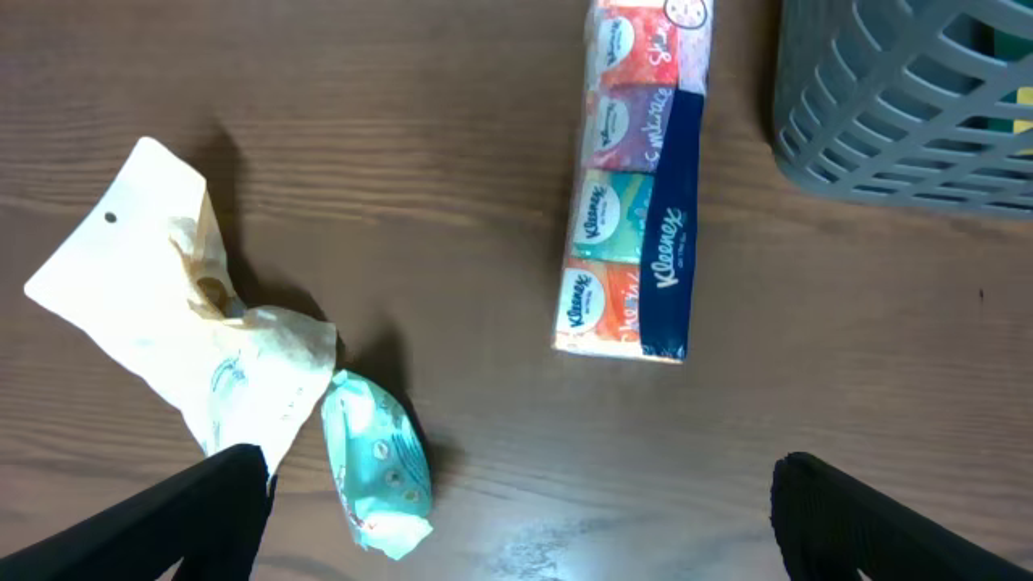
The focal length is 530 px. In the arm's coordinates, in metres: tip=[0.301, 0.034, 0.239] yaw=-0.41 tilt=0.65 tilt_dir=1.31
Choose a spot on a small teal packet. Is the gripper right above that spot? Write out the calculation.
Small teal packet: at (375, 460)
Where the gripper would land: (559, 414)
Offset right in the image ≈ -0.108 m
Offset up in the image ≈ -0.027 m
Image right, in the arm's axes = (cos(yaw), sin(yaw)) = (cos(-0.41), sin(-0.41)) = (0.917, -0.399)
Image up, in the arm's axes = (-sin(yaw), cos(yaw)) = (0.399, 0.917)
Move = offset right × image right + offset up × image up = -0.108 × (0.917, -0.399) + (-0.027) × (0.399, 0.917) = (-0.110, 0.018) m
Target = tip + move = (0.301, 0.034) + (-0.110, 0.018) = (0.191, 0.052) m
Length of the move = √((-0.110)² + 0.018²) = 0.111 m
Lined up (within 0.02 m)? 0.111 ≥ 0.02, so no
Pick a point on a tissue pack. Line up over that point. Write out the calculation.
Tissue pack: at (636, 192)
Where the gripper would land: (559, 414)
Offset right in the image ≈ 0.047 m
Offset up in the image ≈ 0.126 m
Image right, in the arm's axes = (cos(yaw), sin(yaw)) = (cos(-0.41), sin(-0.41)) = (0.917, -0.399)
Image up, in the arm's axes = (-sin(yaw), cos(yaw)) = (0.399, 0.917)
Move = offset right × image right + offset up × image up = 0.047 × (0.917, -0.399) + 0.126 × (0.399, 0.917) = (0.093, 0.097) m
Target = tip + move = (0.301, 0.034) + (0.093, 0.097) = (0.394, 0.131) m
Length of the move = √(0.093² + 0.097²) = 0.134 m
Lined up already (within 0.02 m)? 0.134 ≥ 0.02, so no
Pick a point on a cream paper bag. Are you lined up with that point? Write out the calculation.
Cream paper bag: at (146, 307)
Where the gripper would land: (559, 414)
Offset right in the image ≈ -0.283 m
Offset up in the image ≈ 0.068 m
Image right, in the arm's axes = (cos(yaw), sin(yaw)) = (cos(-0.41), sin(-0.41)) = (0.917, -0.399)
Image up, in the arm's axes = (-sin(yaw), cos(yaw)) = (0.399, 0.917)
Move = offset right × image right + offset up × image up = -0.283 × (0.917, -0.399) + 0.068 × (0.399, 0.917) = (-0.232, 0.175) m
Target = tip + move = (0.301, 0.034) + (-0.232, 0.175) = (0.069, 0.209) m
Length of the move = √((-0.232)² + 0.175²) = 0.291 m
Lined up (within 0.02 m)? 0.291 ≥ 0.02, so no
